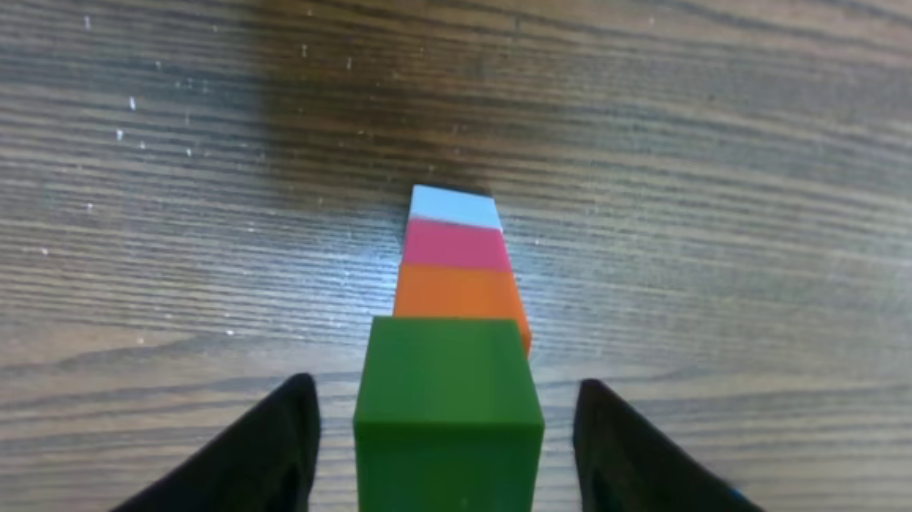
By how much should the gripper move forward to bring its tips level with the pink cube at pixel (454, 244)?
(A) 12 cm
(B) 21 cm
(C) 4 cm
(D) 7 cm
(C)

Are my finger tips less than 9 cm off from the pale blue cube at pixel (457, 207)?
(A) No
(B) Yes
(B)

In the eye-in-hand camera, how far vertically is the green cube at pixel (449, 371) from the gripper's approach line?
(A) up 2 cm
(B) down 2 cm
(A)

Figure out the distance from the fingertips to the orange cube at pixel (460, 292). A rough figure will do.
2 cm

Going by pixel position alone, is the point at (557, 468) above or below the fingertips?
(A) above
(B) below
(B)

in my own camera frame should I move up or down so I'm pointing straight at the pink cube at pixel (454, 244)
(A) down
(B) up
(B)

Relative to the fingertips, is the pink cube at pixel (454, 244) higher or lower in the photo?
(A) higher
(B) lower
(A)

